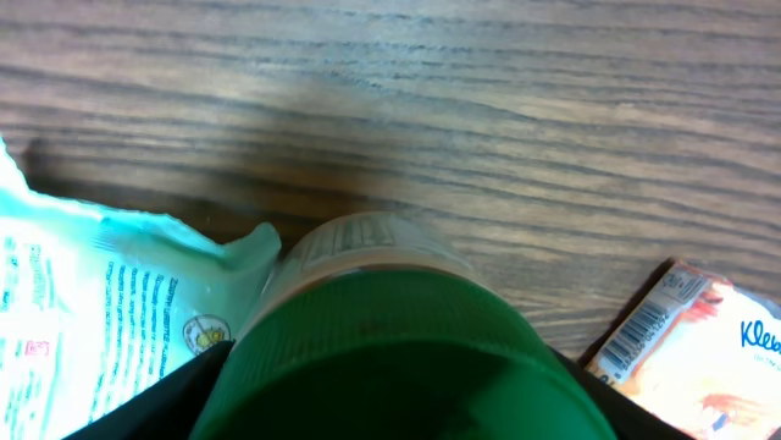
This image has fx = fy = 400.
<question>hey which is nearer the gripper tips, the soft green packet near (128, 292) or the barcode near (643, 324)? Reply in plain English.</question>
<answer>Checking the soft green packet near (128, 292) against the barcode near (643, 324), the one nearer my gripper is the soft green packet.</answer>
